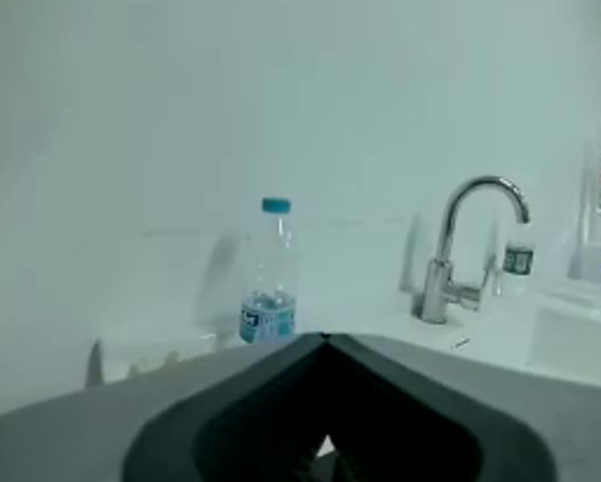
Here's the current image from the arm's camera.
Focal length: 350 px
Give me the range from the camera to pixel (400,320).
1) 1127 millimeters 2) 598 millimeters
2

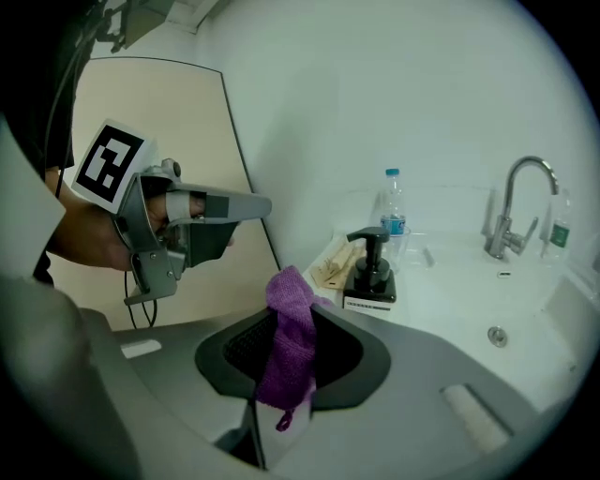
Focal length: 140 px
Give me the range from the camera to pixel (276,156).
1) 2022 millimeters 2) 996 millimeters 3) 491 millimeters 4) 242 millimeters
3

